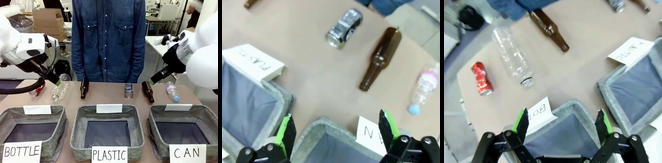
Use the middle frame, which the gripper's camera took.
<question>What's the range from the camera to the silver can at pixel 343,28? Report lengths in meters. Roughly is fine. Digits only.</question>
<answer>0.38</answer>
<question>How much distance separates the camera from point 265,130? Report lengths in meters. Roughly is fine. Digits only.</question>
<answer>0.35</answer>
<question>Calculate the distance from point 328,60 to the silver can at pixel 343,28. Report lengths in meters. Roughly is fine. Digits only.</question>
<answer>0.09</answer>
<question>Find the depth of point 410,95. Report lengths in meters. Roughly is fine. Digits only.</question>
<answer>0.41</answer>
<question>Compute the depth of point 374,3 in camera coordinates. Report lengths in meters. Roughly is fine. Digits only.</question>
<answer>0.49</answer>
